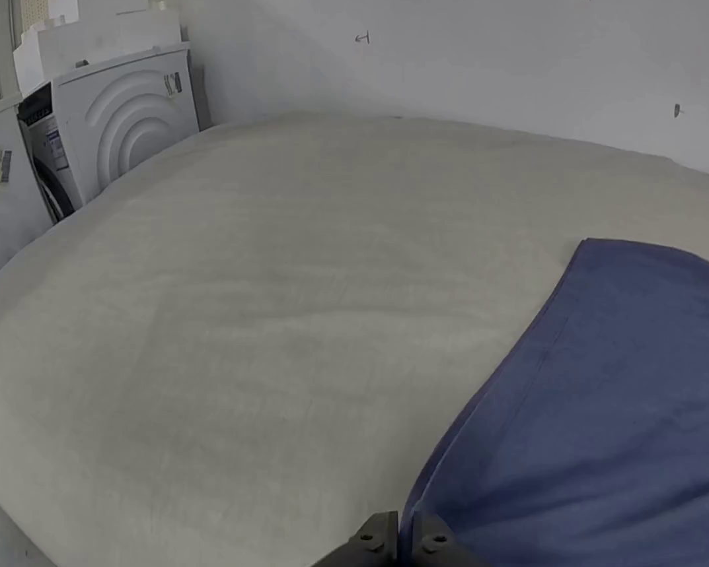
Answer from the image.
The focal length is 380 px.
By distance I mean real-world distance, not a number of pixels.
Euclidean distance pixel (273, 177) to pixel (236, 48): 931 millimetres
direct distance pixel (256, 496)–pixel (507, 366): 191 millimetres
closer: pixel (221, 373) or pixel (236, 48): pixel (221, 373)
pixel (507, 366) distance from viewpoint: 248 millimetres
